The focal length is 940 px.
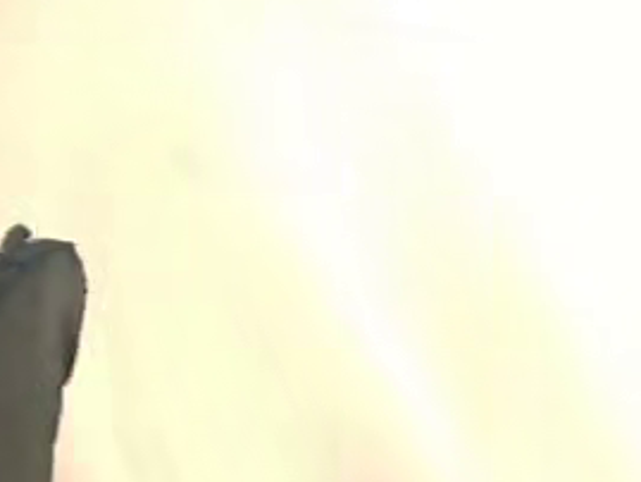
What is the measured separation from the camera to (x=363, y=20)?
230 mm

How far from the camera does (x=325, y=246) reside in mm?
203

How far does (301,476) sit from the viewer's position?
184 millimetres

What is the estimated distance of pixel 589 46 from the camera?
0.230 m
